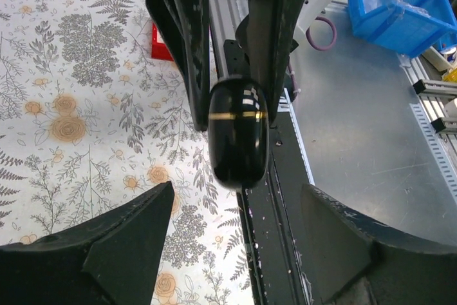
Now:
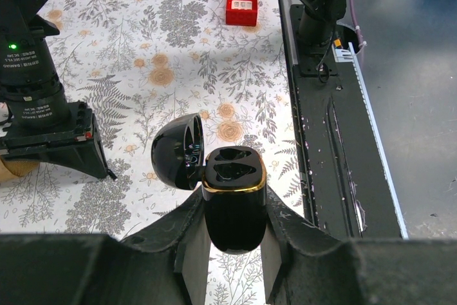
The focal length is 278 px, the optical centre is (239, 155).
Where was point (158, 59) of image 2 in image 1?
[62, 102]
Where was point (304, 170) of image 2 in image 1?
[249, 241]
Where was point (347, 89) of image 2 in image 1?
[286, 144]
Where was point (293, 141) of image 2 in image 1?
[236, 209]
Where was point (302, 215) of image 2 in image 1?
[252, 297]
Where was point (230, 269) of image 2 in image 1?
out of view
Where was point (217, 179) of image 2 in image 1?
moved
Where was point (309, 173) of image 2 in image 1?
[255, 246]
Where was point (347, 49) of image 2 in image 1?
[283, 96]
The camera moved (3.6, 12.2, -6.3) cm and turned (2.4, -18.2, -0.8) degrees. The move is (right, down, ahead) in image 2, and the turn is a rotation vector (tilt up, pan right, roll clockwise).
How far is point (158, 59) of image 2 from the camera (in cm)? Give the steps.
Same point in image 1: (62, 102)
Lens distortion: small
Corrected for the turn = (62, 102) rotated by (-2.4, 18.2, 0.8) degrees = (169, 119)
Shift in y = 119 - 59 = 60 px
Pixels from centre = 119 - 155 = -36 px
Depth = (focal length × move down - pixels from centre × move ahead) / shift = (278 × 12.2 - (-36) × (-6.3)) / 60 = (3391.6 - 226.8) / 60 = 3164.8 / 60 = 52.7 cm
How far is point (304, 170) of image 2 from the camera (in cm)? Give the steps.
Same point in image 1: (249, 241)
Lens distortion: small
Corrected for the turn = (249, 241) rotated by (-2.4, 18.2, 0.8) degrees = (341, 261)
Shift in y = 261 - 170 = 91 px
Pixels from centre = 261 - 155 = 106 px
Depth = (focal length × move down - pixels from centre × move ahead) / shift = (278 × 12.2 - 106 × (-6.3)) / 91 = (3391.6 - (-667.8)) / 91 = 4059.4 / 91 = 44.6 cm
